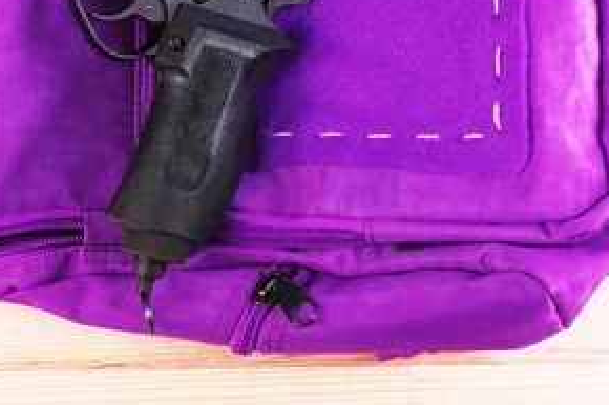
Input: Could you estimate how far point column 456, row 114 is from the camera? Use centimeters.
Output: 77.1 centimeters or so.
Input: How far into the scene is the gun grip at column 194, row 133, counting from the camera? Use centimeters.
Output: About 75.8 centimeters from the camera.
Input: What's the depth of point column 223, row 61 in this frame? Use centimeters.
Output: Roughly 76.3 centimeters.
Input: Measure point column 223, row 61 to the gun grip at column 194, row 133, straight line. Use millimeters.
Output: Best guess: 32 millimeters.
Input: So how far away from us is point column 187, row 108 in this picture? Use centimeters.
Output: It's roughly 76.1 centimeters from the lens.
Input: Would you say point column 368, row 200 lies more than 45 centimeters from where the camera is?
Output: yep
